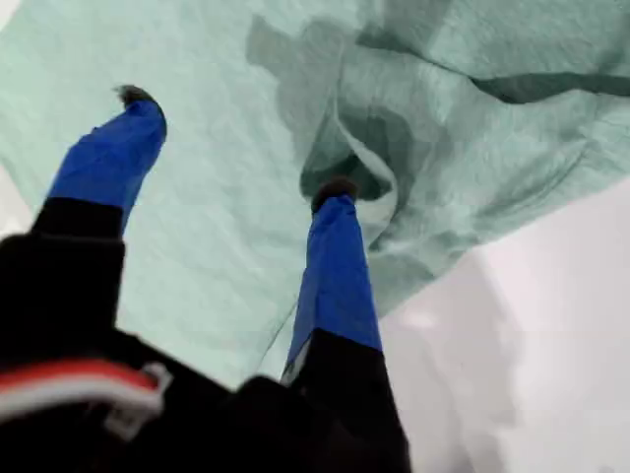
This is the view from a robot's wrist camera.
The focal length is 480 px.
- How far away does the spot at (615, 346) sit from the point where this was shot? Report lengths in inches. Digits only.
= 9.3
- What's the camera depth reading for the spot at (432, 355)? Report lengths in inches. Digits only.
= 11.0
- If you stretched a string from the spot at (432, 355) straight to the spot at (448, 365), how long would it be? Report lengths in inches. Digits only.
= 0.4
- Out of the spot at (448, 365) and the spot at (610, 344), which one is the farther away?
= spot at (448, 365)
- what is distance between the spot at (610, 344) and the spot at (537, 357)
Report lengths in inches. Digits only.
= 1.3
